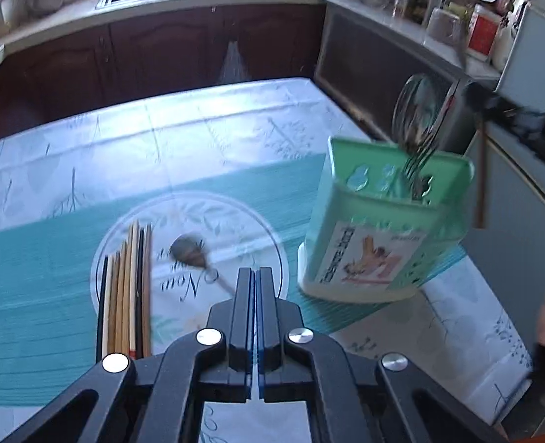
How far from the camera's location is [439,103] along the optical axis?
0.606m

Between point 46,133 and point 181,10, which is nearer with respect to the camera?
point 46,133

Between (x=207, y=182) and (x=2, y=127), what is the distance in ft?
2.275

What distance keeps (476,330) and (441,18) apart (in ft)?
2.487

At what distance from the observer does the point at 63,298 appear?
0.774 feet

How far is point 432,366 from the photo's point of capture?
0.762ft

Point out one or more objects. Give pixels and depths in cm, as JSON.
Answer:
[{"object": "tablecloth", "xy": [215, 140], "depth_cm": 40.1}, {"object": "green utensil holder", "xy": [377, 228], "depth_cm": 19.3}]

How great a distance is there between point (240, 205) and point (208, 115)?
19.1cm

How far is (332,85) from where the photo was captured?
96.0 centimetres

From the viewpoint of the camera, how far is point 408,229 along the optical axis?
0.190 meters

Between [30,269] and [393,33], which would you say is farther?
[393,33]

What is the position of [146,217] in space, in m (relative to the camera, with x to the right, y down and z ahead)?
(-0.137, -0.003, 0.309)

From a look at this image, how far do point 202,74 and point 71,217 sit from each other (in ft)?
2.468

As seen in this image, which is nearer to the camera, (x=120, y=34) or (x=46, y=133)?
(x=46, y=133)

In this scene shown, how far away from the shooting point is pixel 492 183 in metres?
0.547

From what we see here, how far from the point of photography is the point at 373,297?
26.6cm

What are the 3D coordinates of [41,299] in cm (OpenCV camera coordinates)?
(-22.9, 8.5, 22.9)

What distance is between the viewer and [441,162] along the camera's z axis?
217mm
